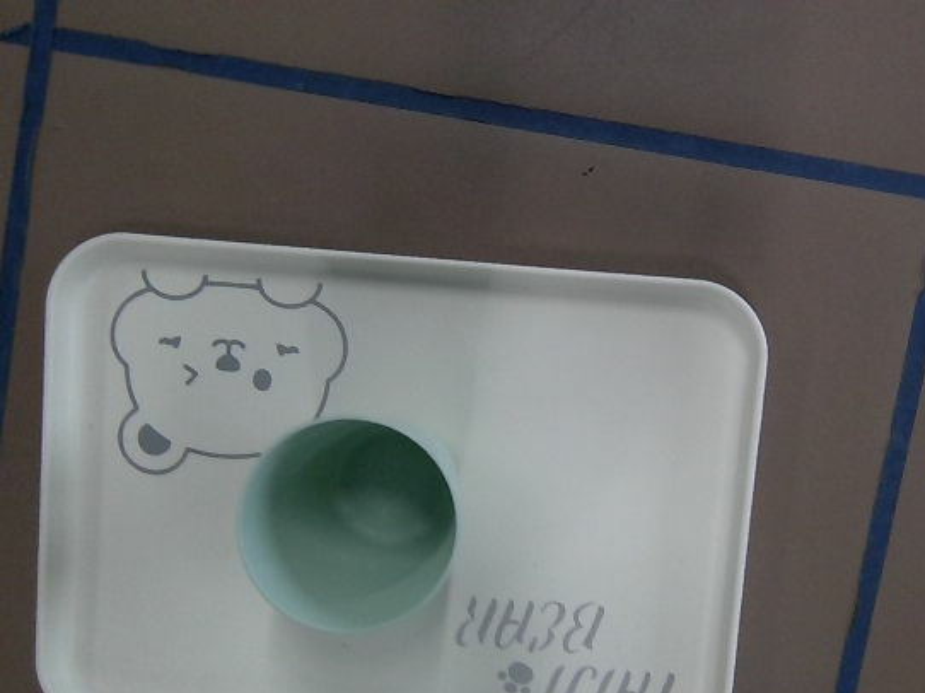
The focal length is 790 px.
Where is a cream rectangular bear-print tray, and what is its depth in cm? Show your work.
Position in the image: (589, 400)
Edge pixels: (42, 478), (747, 534)
Size in the image = sqrt((747 - 42)^2 + (534 - 478)^2) = 707 px
Actual size: about 31.1 cm
Depth = focal length * actual size / size in the image = 790 * 31.1 / 707 = 34.8 cm
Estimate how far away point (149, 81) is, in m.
0.337
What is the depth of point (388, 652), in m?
0.360
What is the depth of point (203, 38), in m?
0.336
